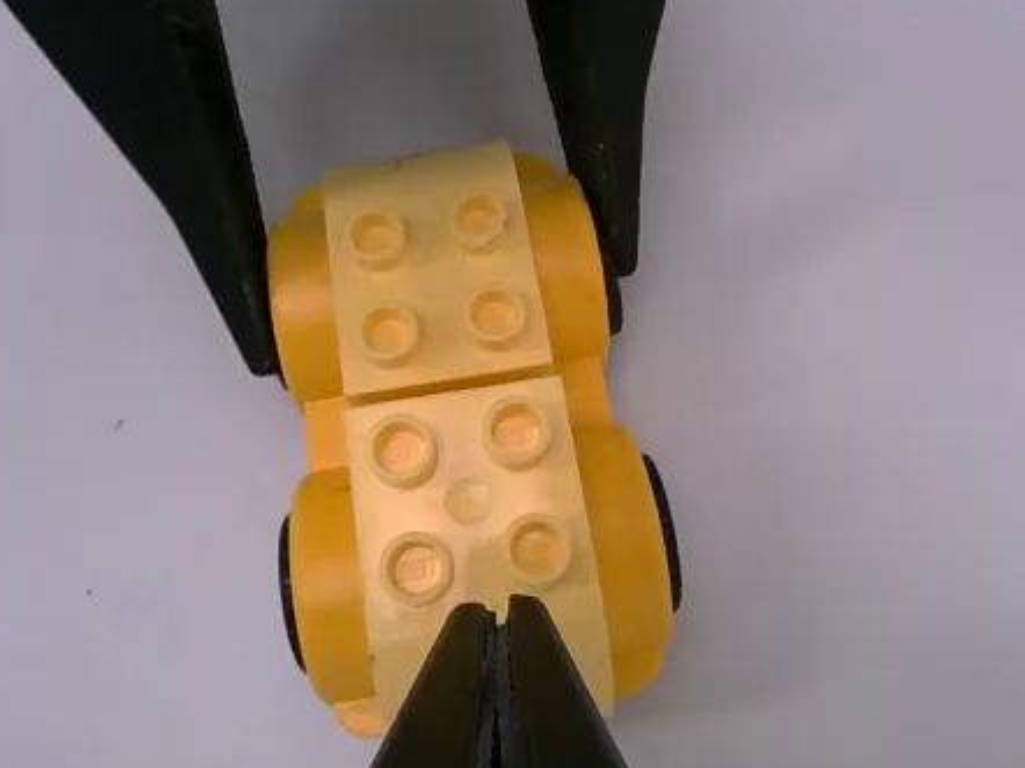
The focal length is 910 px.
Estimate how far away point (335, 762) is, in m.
0.152
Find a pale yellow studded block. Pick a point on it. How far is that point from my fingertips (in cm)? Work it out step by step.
Where the fingertips would meet: at (501, 652), depth ~ 9.5 cm
Pale yellow studded block: at (469, 495), depth ~ 12.7 cm
Ahead = object depth - fingertip depth = 12.7 - 9.5 = 3.2 cm
Right of the fingertips ~ -0.4 cm
Down from the fingertips ~ -1.0 cm
Total distance = sqrt(ahead**2 + right**2 + down**2) = sqrt(3.2**2 + (-0.4)**2 + (-1.0)**2) = 3.4 cm
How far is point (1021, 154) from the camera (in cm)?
18.5
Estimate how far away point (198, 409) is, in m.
0.175
